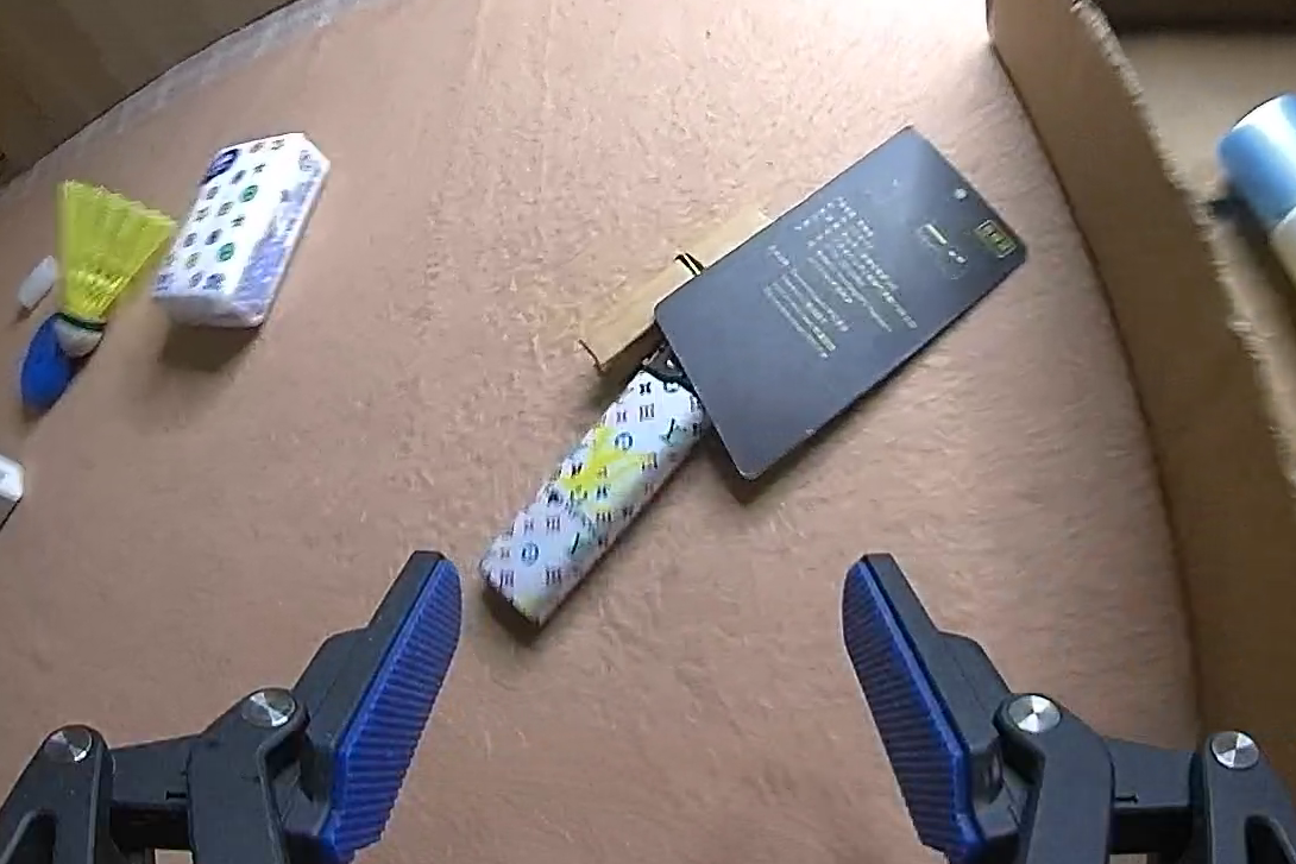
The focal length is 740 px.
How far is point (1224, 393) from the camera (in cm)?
11.4
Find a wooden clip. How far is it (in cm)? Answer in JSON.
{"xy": [675, 290], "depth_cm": 19.2}
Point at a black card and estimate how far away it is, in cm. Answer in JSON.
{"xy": [842, 296], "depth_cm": 18.4}
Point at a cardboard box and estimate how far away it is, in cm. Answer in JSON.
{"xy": [1109, 124], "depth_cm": 14.0}
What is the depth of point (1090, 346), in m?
0.17
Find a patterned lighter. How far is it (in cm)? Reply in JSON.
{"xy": [592, 498], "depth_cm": 17.6}
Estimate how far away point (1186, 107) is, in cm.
17.7
